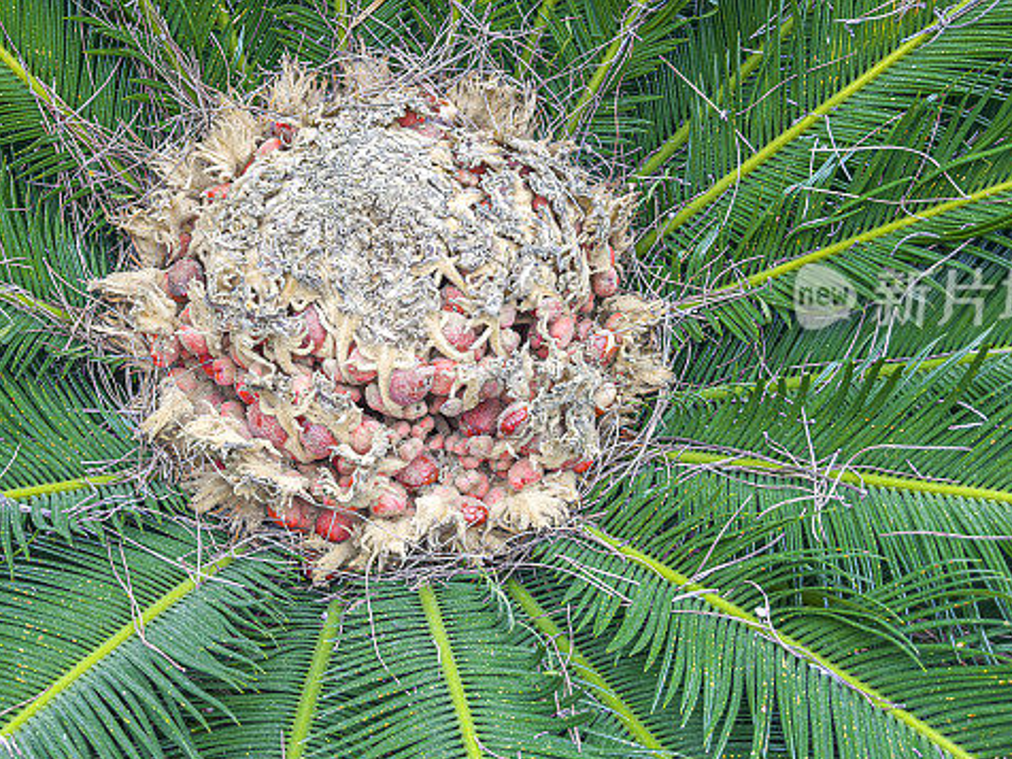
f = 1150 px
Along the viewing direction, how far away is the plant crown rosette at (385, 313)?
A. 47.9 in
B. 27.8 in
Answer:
B
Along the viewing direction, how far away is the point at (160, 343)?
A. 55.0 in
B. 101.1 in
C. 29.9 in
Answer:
C
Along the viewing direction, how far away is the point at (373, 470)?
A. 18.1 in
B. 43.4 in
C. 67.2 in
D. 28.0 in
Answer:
D
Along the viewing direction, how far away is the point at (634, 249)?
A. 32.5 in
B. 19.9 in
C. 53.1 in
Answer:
A
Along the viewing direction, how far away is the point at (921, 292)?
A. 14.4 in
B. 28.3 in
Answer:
B
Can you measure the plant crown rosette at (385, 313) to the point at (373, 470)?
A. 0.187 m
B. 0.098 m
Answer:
B
